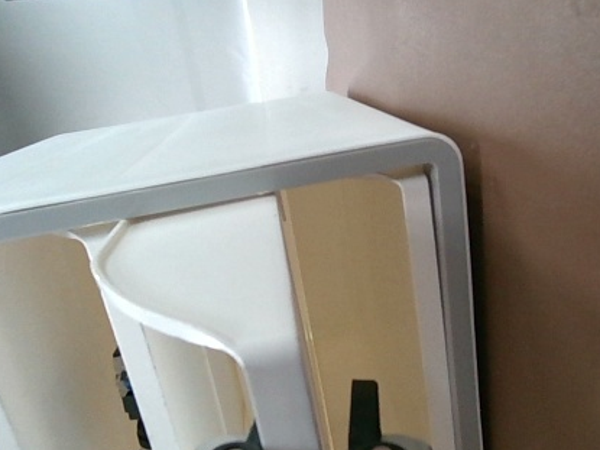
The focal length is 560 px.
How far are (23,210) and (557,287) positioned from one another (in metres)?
0.199

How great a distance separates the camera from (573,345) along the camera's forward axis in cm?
17.5

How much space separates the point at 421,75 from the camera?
0.981 feet

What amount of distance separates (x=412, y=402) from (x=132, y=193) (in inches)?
7.32

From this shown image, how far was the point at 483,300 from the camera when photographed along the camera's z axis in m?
0.255

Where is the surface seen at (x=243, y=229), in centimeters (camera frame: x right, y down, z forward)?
(-1.9, 0.2, 20.2)

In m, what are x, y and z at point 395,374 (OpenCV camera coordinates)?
(0.054, 0.084, 0.312)

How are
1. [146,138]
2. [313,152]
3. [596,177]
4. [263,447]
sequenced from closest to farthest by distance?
[263,447]
[596,177]
[313,152]
[146,138]

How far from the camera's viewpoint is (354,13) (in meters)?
0.459

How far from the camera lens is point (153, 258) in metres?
0.190

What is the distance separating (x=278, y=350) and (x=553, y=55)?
0.389 ft

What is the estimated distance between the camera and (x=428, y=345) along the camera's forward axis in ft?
0.881

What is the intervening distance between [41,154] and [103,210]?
20.7cm

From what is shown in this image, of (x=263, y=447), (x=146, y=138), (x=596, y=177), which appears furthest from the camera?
(x=146, y=138)

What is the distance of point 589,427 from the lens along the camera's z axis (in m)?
0.172

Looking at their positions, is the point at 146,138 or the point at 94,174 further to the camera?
the point at 146,138

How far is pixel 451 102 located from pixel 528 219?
0.276 ft

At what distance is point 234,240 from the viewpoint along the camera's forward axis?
7.57 inches

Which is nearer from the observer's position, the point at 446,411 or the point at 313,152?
the point at 313,152

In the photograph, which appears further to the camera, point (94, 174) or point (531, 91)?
point (94, 174)

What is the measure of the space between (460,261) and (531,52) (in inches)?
4.12

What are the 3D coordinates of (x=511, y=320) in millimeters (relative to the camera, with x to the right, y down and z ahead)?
(88, 40, 226)

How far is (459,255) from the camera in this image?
0.817 feet
